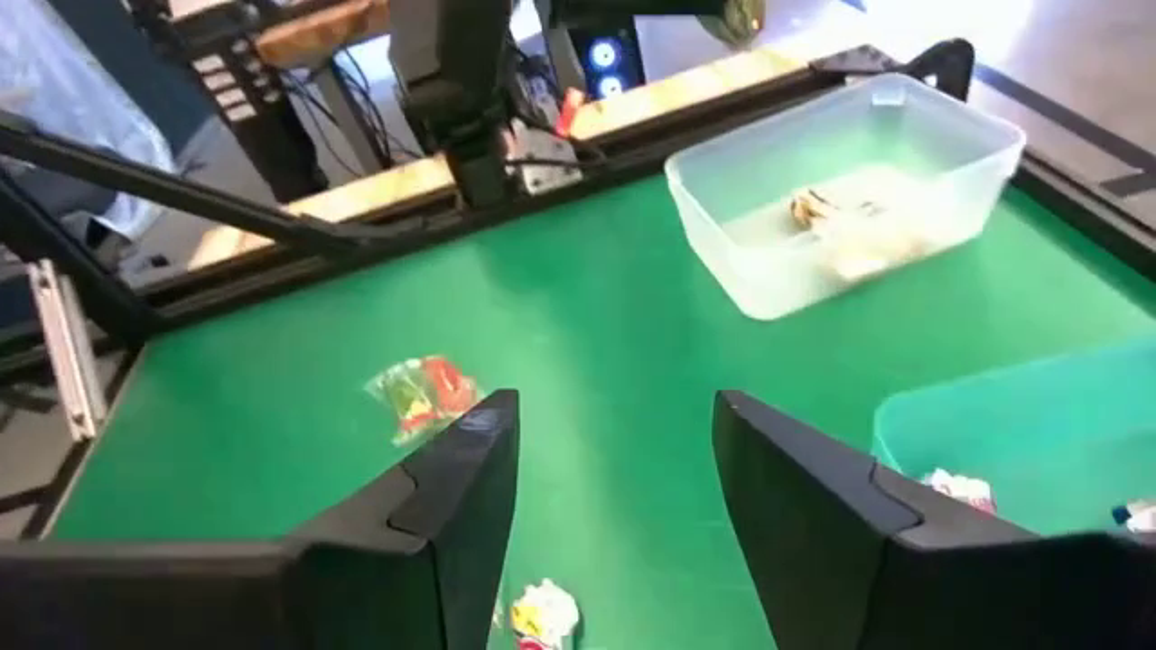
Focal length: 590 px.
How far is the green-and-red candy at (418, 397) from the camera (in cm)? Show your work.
True size ≈ 5.3 cm
Opposite edges: (392, 410), (463, 375)
Apparent size = √((463 − 392)² + (410 − 375)²) = 79 px
Distance = focal length × true size / apparent size = 590 × 5.3 / 79 = 39.6 cm
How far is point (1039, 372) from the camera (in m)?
0.238
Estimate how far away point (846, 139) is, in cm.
43.7
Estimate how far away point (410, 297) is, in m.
0.491
